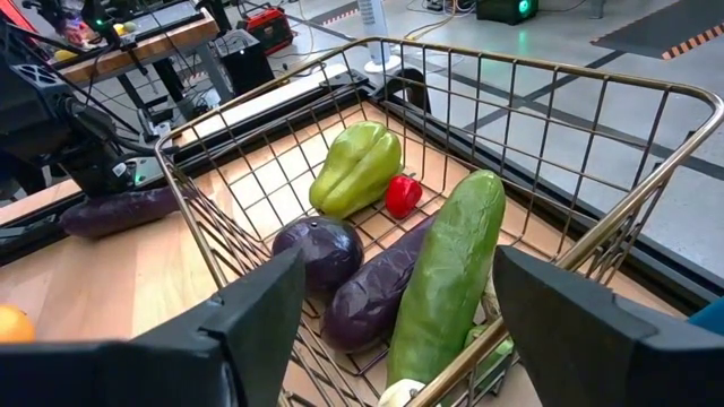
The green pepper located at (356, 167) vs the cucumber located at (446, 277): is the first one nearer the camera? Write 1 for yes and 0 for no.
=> 0
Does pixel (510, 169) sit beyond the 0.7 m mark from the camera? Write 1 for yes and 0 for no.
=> 0
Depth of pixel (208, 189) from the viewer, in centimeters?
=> That's 46.6 cm.
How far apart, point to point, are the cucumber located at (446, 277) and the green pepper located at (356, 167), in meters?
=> That's roughly 0.153 m.
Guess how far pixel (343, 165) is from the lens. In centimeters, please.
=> The camera is 33.2 cm from pixel (343, 165).
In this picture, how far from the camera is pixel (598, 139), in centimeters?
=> The camera is 159.1 cm from pixel (598, 139).
